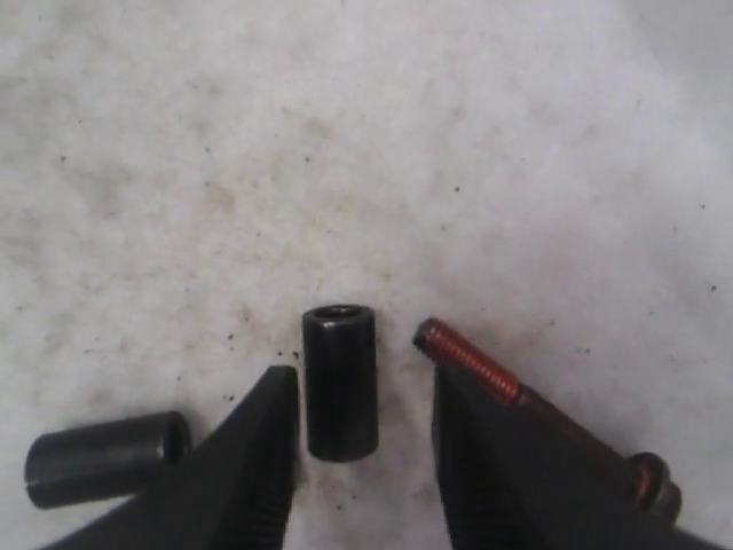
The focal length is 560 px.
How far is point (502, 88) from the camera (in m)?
0.138
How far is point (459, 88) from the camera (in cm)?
13.8
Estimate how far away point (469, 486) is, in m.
0.092
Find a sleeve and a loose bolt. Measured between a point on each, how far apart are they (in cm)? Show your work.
Sleeve: at (340, 382), depth ≈ 13.2 cm
Loose bolt: at (533, 406), depth ≈ 13.9 cm
Difference across the image ≈ 4.8 cm
Depth difference = 13.9 - 13.2 = 0.7 cm
Distance = sqrt(difference across the image^2 + depth difference^2) = sqrt(4.8^2 + 0.7^2) = 4.9 cm
